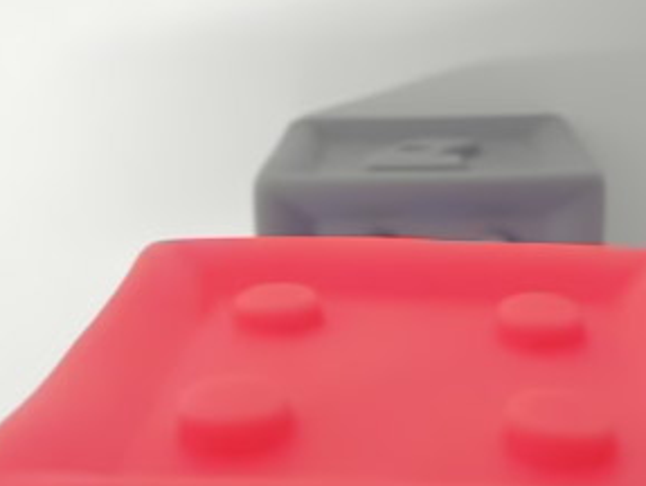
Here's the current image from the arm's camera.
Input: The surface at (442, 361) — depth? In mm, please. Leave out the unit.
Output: 86
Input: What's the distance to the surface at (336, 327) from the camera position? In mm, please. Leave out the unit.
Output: 92
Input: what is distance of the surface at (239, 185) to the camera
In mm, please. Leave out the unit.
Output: 229
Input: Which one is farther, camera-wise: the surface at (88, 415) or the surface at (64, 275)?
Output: surface at (64, 275)
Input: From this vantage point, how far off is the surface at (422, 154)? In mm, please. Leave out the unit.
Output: 194
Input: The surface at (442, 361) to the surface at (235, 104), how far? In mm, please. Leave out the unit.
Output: 146
